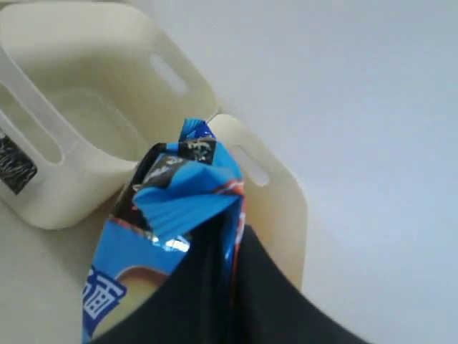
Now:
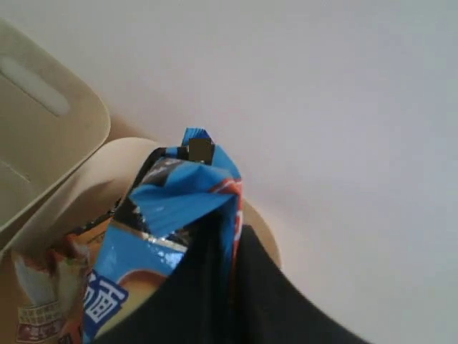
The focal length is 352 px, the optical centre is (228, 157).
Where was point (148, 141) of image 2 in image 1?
[237, 117]
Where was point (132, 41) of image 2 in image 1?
[242, 56]
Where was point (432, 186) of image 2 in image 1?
[410, 166]
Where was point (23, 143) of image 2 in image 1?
[147, 110]
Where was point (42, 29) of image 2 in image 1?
[185, 40]
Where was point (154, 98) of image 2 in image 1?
[245, 91]
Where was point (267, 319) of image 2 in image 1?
on the gripper
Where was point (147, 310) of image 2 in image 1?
on the gripper
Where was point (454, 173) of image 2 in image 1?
[423, 159]
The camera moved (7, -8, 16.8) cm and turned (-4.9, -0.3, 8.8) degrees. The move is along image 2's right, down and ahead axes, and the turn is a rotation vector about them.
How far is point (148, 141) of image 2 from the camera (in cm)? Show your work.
In image 1: (237, 117)
Lens distortion: small
Without the rotation = (237, 117) rotated by (4.9, 0.3, -8.8) degrees = (230, 85)
Parallax in x = 230 - 148 = 82 px
Pixels from centre = 230 - 228 = 2 px
Depth = (focal length · move right - pixels from centre · move ahead) / parallax = (352 · 7 - 2 · 16.8) / 82 = (2464 - 33.6) / 82 = 2430.4 / 82 = 29.6 cm
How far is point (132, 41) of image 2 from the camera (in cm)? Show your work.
In image 1: (242, 56)
Lens distortion: small
Without the rotation = (242, 56) rotated by (4.9, 0.3, -8.8) degrees = (226, 21)
Parallax in x = 226 - 132 = 94 px
Pixels from centre = 226 - 228 = -2 px
Depth = (focal length · move right - pixels from centre · move ahead) / parallax = (352 · 7 - (-2) · 16.8) / 94 = (2464 - (-33.6)) / 94 = 2497.6 / 94 = 26.6 cm
